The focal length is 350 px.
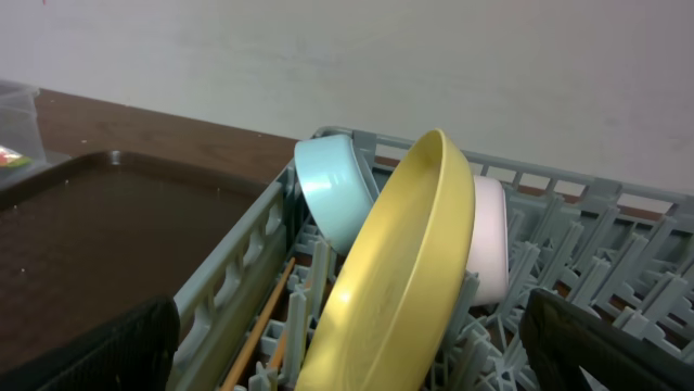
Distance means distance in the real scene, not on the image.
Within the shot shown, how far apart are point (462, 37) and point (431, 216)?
0.469 meters

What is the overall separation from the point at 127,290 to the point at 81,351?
27.9 centimetres

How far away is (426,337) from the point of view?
0.109m

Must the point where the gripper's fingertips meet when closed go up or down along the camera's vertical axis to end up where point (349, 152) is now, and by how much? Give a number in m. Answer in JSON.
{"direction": "up", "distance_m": 0.070}

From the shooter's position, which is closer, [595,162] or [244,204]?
[244,204]

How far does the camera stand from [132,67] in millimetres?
636

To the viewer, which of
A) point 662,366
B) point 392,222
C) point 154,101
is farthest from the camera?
point 154,101

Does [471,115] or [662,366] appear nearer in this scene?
[662,366]

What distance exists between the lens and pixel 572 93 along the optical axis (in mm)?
509

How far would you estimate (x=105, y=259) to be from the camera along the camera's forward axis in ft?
1.073

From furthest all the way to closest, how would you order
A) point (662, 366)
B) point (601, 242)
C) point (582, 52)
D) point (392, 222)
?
point (582, 52) → point (601, 242) → point (392, 222) → point (662, 366)

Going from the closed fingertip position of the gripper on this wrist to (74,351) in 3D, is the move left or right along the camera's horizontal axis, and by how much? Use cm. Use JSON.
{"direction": "left", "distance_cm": 4.9}

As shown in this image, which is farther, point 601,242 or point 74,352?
point 601,242

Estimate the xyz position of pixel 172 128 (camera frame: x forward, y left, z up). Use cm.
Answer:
(60.4, 29.4, 11.2)

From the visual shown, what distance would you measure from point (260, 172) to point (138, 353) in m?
0.446

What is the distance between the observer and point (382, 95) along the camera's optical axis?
56.3 centimetres

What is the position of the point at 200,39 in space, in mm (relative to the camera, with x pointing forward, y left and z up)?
(585, 240, 257)

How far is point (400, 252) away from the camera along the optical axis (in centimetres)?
23.1

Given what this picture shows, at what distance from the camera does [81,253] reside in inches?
12.97

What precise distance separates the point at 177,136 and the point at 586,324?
616 millimetres

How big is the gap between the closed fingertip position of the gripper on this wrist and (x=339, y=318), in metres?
0.159

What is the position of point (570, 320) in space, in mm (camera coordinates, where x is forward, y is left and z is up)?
(76, -49, -28)

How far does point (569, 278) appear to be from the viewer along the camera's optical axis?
0.373 m

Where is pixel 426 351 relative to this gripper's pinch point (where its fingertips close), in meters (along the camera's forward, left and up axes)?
(0.014, -0.026, -0.014)

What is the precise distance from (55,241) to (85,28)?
478 mm

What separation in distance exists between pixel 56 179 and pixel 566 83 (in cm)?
68.7

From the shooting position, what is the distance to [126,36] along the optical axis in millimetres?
610
